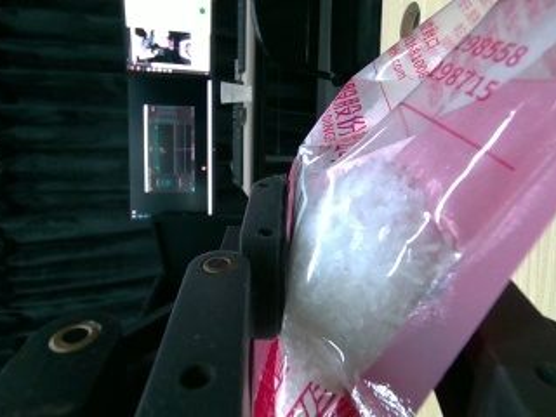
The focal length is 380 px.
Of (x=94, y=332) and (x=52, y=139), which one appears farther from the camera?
(x=52, y=139)

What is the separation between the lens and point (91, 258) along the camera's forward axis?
2120 mm

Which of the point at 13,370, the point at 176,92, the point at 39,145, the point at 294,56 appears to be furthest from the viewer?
the point at 39,145

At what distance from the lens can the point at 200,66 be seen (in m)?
1.707

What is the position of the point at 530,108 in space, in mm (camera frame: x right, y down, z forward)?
(43, -17, 61)

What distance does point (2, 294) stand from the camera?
2.105 meters

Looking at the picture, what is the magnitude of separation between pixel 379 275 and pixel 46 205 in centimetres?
234.6

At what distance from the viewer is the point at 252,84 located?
1.234m

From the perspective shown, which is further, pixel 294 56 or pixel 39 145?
pixel 39 145

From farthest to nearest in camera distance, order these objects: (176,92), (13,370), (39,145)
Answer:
(39,145) → (176,92) → (13,370)

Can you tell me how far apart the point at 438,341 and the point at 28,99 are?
7.769ft

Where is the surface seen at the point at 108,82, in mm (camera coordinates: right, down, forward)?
(-863, -645, 1976)

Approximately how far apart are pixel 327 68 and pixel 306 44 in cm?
13.7

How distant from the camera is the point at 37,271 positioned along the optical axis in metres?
2.108

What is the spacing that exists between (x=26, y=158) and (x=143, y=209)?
76.2 centimetres

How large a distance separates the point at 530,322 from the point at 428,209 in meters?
0.026

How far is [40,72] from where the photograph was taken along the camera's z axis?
195.0 centimetres

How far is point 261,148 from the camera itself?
1250mm

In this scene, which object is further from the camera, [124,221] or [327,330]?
[124,221]

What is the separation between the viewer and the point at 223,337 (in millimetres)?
59

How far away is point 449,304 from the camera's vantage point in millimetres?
61

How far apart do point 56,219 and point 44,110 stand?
56.8 centimetres

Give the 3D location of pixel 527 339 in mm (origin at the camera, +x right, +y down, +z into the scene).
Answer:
(40, 21, 58)
